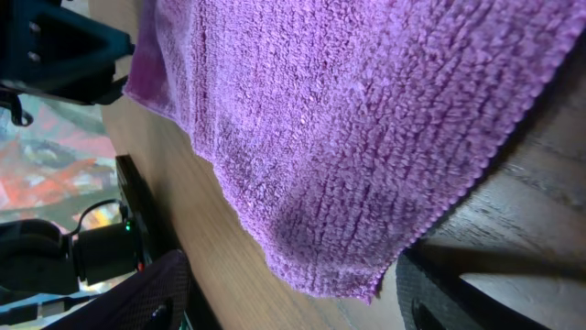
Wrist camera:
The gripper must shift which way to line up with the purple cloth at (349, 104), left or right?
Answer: Right
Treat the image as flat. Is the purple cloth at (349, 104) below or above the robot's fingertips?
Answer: Above
